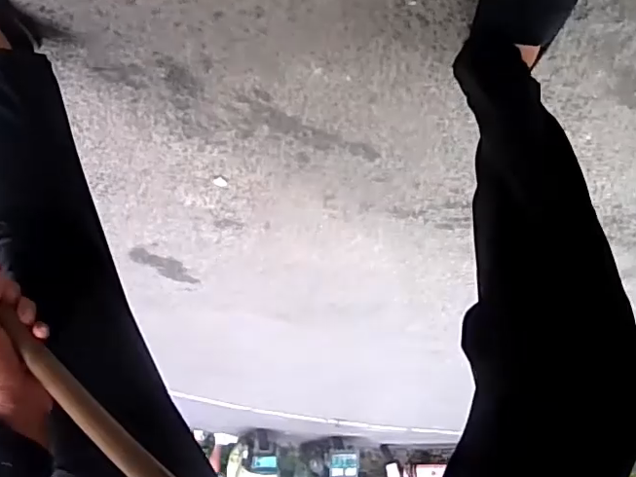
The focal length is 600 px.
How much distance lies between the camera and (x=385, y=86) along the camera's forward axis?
739 mm

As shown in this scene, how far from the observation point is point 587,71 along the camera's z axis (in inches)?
25.86

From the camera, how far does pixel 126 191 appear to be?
1.145m

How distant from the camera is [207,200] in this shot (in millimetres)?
1117

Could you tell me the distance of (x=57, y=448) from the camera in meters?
0.472

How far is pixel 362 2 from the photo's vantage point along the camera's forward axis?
2.005ft

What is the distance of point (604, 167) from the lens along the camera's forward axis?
0.850 meters

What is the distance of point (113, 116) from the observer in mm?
891

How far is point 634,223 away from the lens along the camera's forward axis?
100.3 centimetres
